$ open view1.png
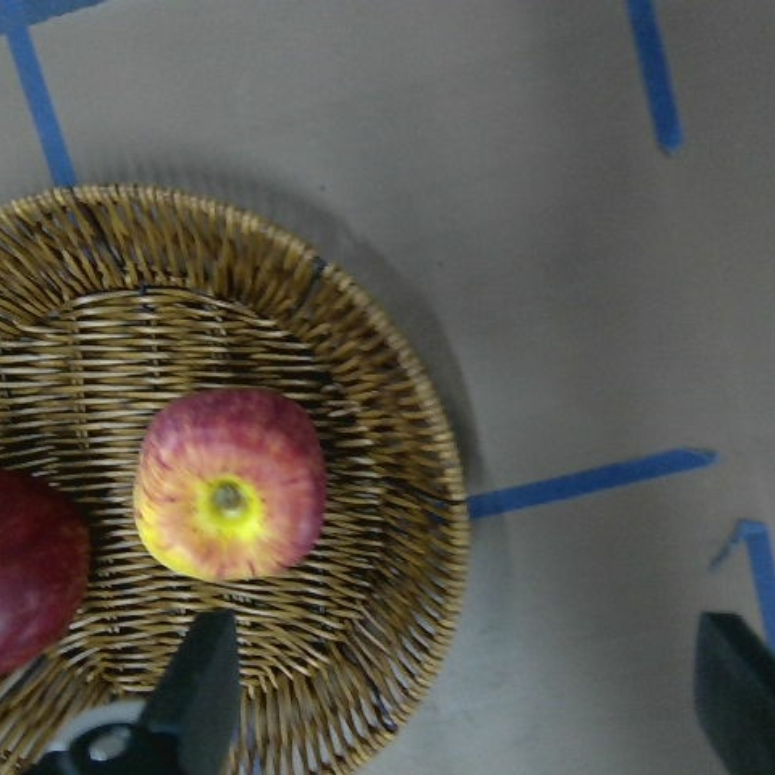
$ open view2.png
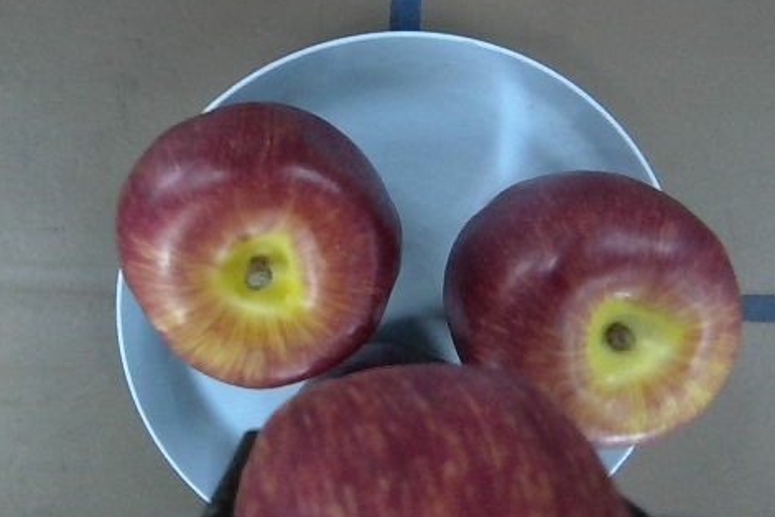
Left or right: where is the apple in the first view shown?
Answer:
left
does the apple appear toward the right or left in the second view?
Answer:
left
